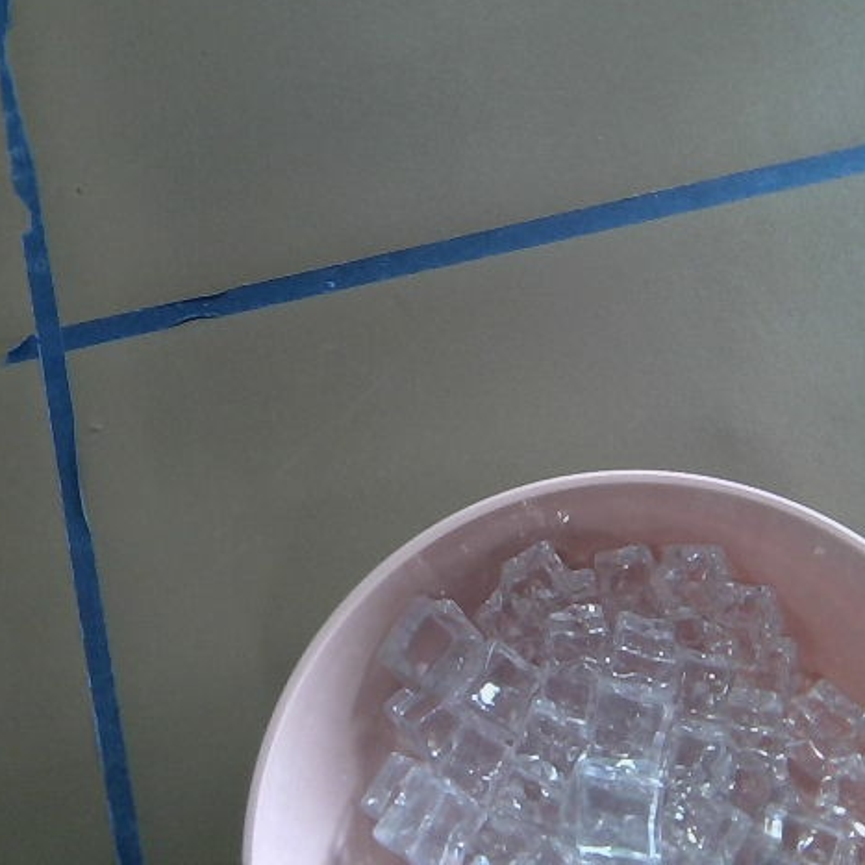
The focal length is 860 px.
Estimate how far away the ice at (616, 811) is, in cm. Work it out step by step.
Actual size ~ 2.7 cm
Edges: (569, 810), (658, 813)
Apparent size = sqrt((658 - 569)**2 + (813 - 810)**2) = 89 px
Depth = focal length * actual size / apparent size = 860 * 2.7 / 89 = 26.1 cm
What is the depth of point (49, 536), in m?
0.334
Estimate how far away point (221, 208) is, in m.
0.340
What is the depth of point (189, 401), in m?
0.334
